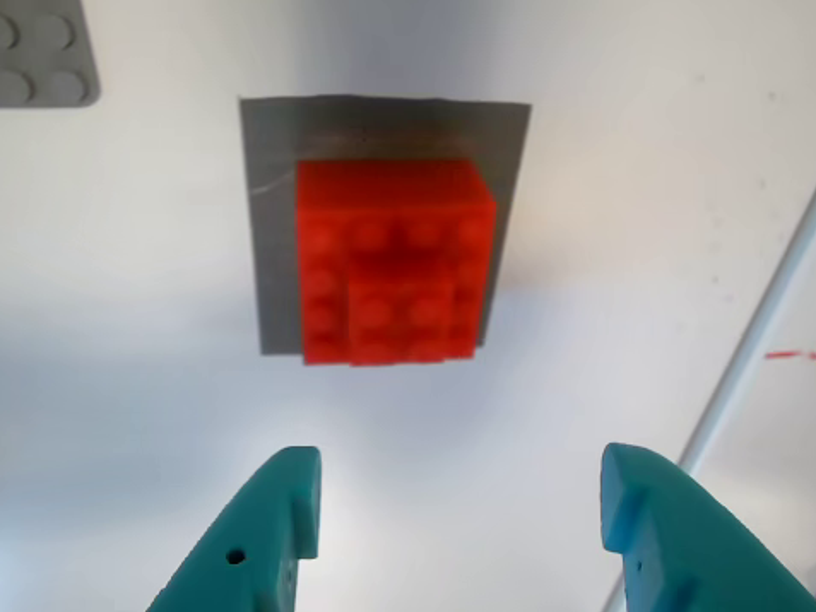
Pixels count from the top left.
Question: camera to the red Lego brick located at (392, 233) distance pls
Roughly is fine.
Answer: The camera is 0.09m from the red Lego brick located at (392, 233).

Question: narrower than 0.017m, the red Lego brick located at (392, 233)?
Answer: No

